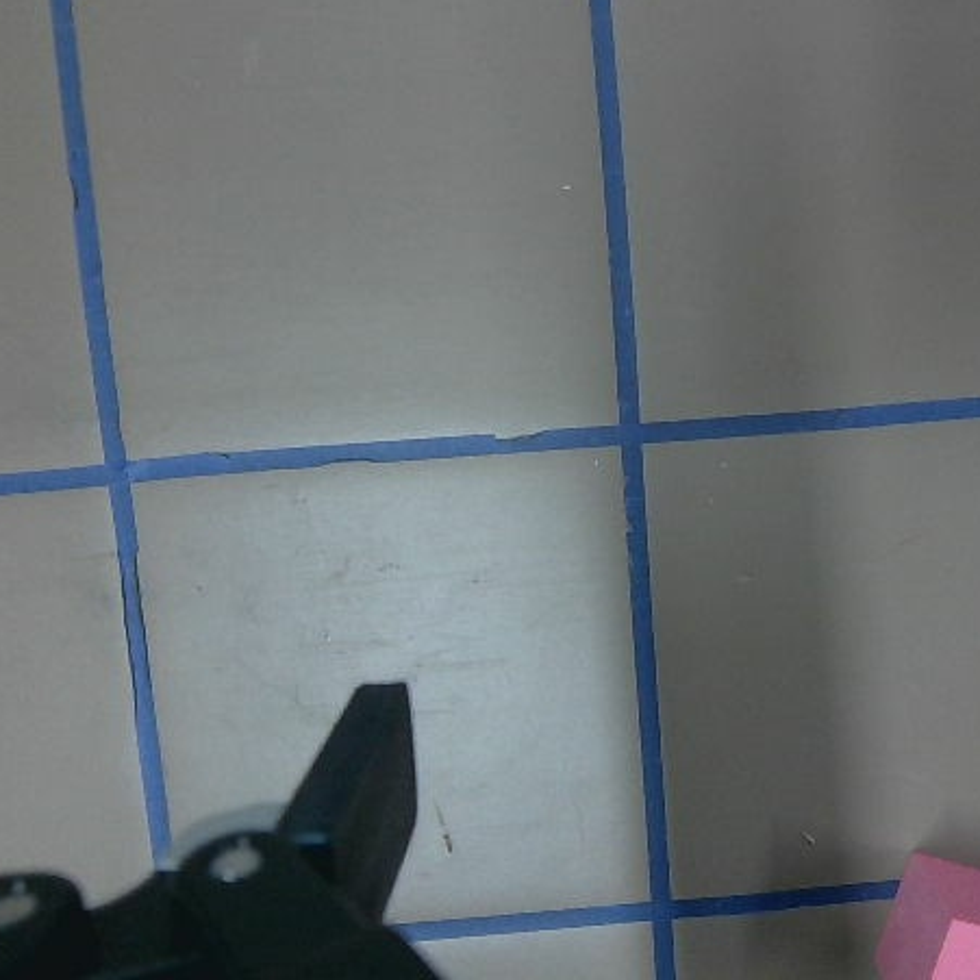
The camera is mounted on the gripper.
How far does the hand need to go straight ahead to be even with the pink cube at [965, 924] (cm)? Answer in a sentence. The fingertips would draw level with the pink cube at [965, 924] after a forward move of 24.6 cm.
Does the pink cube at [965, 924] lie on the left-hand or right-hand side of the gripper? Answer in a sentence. With respect to the fingers, the pink cube at [965, 924] is located on the right.
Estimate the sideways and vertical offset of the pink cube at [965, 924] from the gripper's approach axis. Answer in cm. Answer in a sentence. In gripper coordinates, pointing the fingers straight at the pink cube at [965, 924] calls for a shift of 12.3 cm right and 22.1 cm down.
